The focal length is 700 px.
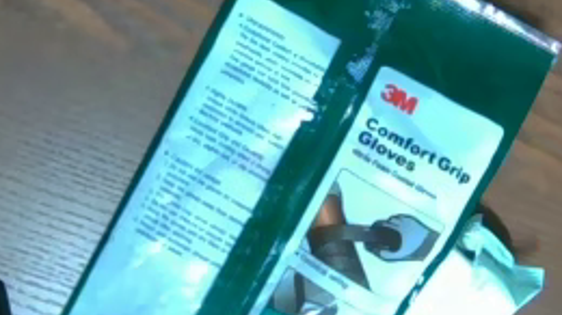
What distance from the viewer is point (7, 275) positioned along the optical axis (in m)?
0.328

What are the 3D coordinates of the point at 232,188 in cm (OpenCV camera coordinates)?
(-2.1, 1.3, 30.9)

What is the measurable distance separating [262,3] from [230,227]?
0.098m

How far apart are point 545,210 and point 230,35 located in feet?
0.558

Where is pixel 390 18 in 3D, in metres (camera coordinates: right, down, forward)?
(0.047, -0.060, 0.295)

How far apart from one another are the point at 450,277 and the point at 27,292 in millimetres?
190

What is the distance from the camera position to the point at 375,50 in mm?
296

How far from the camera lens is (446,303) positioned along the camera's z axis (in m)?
0.312

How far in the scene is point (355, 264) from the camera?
0.298 metres

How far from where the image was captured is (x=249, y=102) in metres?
0.306

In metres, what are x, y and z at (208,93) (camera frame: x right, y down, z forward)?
(-0.032, -0.029, 0.310)

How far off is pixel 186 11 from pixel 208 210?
89mm

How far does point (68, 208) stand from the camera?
1.064 ft

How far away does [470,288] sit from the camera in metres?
0.311

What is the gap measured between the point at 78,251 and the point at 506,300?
19.2 centimetres

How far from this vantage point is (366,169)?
0.974 feet

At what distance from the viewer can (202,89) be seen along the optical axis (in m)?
0.310

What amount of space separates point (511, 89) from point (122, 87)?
171 mm
